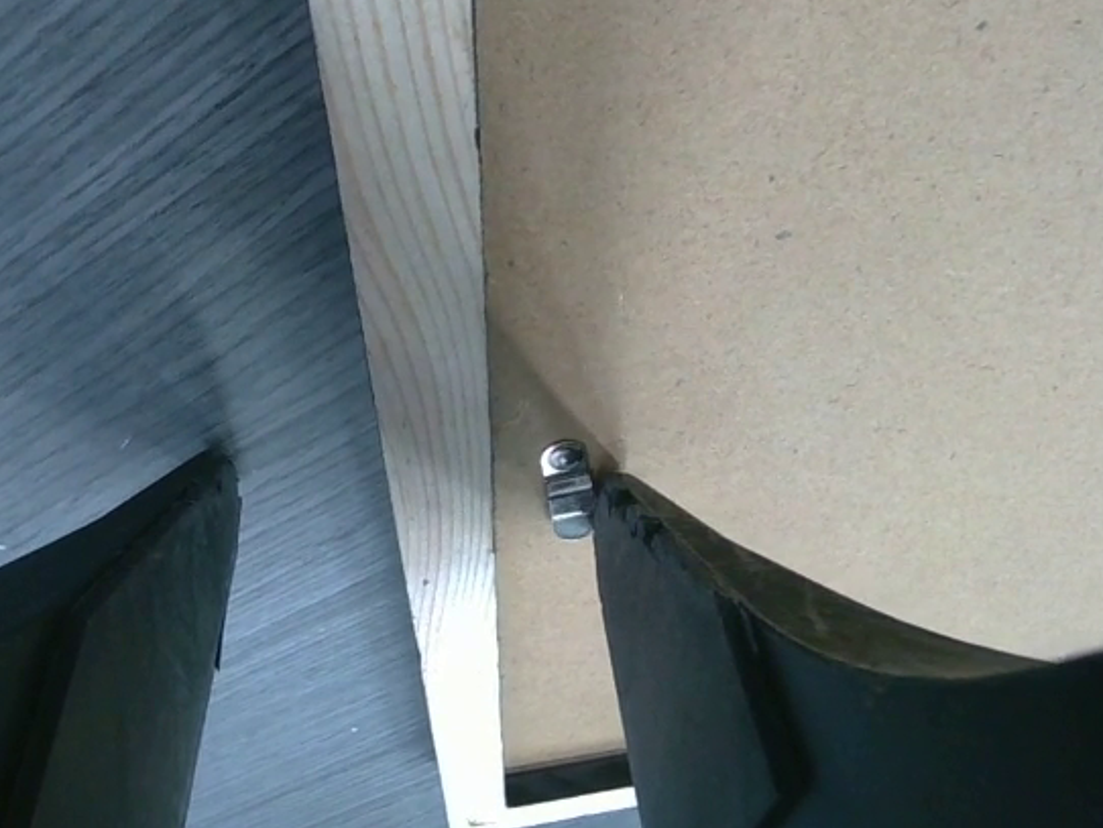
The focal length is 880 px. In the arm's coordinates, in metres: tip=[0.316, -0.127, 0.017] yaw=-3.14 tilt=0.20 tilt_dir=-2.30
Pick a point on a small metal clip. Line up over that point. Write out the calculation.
Small metal clip: at (566, 472)
Where the gripper would land: (412, 481)
Gap right in the picture ≈ 0.025 m
Gap up in the picture ≈ 0.003 m
Picture right, in the arm's axes = (cos(yaw), sin(yaw)) = (cos(-3.14), sin(-3.14)) = (-1.000, -0.002)
Picture up, in the arm's axes = (-sin(yaw), cos(yaw)) = (0.002, -1.000)
Move = gap right · picture right + gap up · picture up = 0.025 · (-1.000, -0.002) + 0.003 · (0.002, -1.000) = (-0.025, -0.003) m
Goal = tip + move = (0.316, -0.127) + (-0.025, -0.003) = (0.291, -0.130) m
Distance to move = √((-0.025)² + (-0.003)²) = 0.025 m
Lined up before the move (within 0.02 m)? 0.025 ≥ 0.02, so no
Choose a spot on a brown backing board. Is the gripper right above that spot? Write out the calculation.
Brown backing board: at (890, 123)
Where the gripper would land: (412, 481)
Gap right in the picture ≈ 0.059 m
Gap up in the picture ≈ 0.064 m
Picture right, in the arm's axes = (cos(yaw), sin(yaw)) = (cos(-3.14), sin(-3.14)) = (-1.000, -0.002)
Picture up, in the arm's axes = (-sin(yaw), cos(yaw)) = (0.002, -1.000)
Move = gap right · picture right + gap up · picture up = 0.059 · (-1.000, -0.002) + 0.064 · (0.002, -1.000) = (-0.059, -0.064) m
Goal = tip + move = (0.316, -0.127) + (-0.059, -0.064) = (0.257, -0.191) m
Distance to move = √((-0.059)² + (-0.064)²) = 0.087 m
Lined up (within 0.02 m)? 0.087 ≥ 0.02, so no
